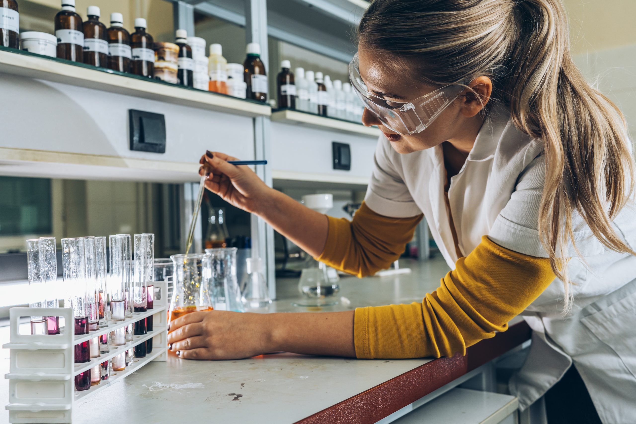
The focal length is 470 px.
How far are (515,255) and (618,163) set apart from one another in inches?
9.2

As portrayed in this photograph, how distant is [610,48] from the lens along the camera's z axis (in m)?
2.51

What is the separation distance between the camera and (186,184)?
1556 millimetres

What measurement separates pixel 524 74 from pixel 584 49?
2.23 metres

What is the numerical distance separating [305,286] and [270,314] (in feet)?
1.94

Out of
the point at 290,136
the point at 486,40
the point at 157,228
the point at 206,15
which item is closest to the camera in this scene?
the point at 486,40

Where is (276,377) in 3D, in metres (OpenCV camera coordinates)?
(-0.06, 0.25, 0.71)

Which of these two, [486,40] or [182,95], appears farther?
[182,95]

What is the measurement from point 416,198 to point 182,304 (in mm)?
579

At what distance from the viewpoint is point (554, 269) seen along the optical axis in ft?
2.39

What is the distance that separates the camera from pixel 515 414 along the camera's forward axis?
100cm

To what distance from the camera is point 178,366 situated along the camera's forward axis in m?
0.78

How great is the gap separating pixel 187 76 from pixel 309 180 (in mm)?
518

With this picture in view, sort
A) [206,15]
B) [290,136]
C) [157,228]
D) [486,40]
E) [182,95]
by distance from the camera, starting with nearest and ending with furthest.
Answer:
[486,40]
[182,95]
[290,136]
[206,15]
[157,228]

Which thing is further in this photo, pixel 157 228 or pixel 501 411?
pixel 157 228

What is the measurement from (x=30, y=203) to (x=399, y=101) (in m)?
3.01

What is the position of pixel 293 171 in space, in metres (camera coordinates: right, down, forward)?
(-0.08, -0.13, 1.52)

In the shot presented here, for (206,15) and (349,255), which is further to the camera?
(206,15)

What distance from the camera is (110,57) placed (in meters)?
1.07

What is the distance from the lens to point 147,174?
4.09 ft

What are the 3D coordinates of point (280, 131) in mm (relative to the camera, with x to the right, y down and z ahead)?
(-117, -252, 1481)

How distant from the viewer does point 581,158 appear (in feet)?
2.44

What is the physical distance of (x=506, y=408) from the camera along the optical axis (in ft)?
2.94
